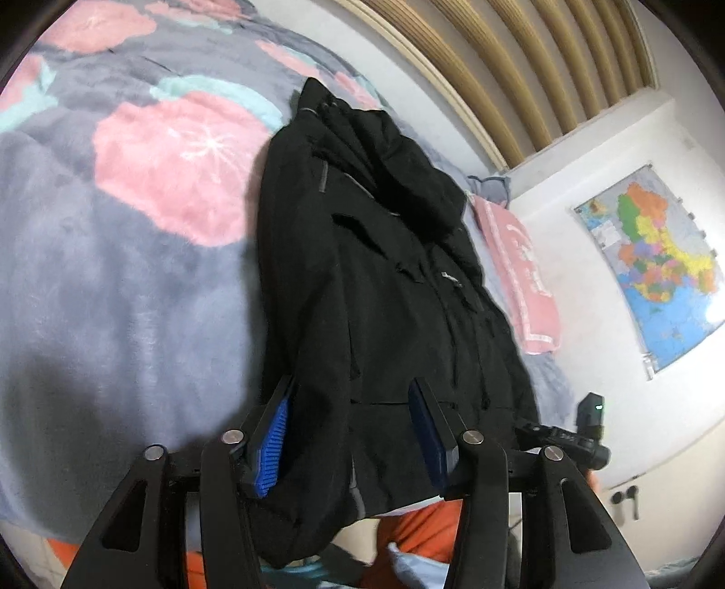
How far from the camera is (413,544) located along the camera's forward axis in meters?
0.325

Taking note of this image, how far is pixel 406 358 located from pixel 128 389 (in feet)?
0.539

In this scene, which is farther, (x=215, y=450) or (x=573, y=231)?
(x=573, y=231)

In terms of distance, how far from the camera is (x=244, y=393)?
4.74 inches

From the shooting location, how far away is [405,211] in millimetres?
359

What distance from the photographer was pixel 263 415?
8.7 centimetres

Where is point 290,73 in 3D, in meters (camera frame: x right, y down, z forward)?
(-0.126, -0.459, 0.388)

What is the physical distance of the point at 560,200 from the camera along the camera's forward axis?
3.465 feet

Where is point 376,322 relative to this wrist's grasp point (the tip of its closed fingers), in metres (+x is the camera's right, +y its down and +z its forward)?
(0.014, -0.027, 0.059)

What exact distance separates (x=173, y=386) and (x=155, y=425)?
1.9cm

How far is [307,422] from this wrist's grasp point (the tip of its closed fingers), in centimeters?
3.6

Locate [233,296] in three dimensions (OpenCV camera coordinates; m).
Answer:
(-0.064, -0.008, 0.138)

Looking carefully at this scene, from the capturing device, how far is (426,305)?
0.853ft

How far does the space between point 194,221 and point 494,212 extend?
45.09 inches

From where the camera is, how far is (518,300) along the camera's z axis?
81.2 centimetres

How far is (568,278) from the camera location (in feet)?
3.297

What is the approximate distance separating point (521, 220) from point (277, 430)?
1495 mm

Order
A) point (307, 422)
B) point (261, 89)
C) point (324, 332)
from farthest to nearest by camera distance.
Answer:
1. point (261, 89)
2. point (324, 332)
3. point (307, 422)

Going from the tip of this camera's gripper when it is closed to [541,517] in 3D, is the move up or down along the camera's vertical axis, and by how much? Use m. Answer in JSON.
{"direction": "down", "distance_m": 0.017}

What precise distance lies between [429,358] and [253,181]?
194 millimetres

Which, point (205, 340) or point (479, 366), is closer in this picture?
point (205, 340)

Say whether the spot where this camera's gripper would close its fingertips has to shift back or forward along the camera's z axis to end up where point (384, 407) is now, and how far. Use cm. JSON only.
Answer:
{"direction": "forward", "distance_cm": 2.5}

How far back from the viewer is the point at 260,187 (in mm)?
194

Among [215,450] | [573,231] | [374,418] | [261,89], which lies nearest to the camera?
[215,450]

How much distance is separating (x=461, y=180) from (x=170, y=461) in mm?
1315

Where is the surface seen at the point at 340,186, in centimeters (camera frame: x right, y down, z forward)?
(-1.6, -12.6, 26.5)

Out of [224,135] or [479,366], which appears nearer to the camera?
[224,135]
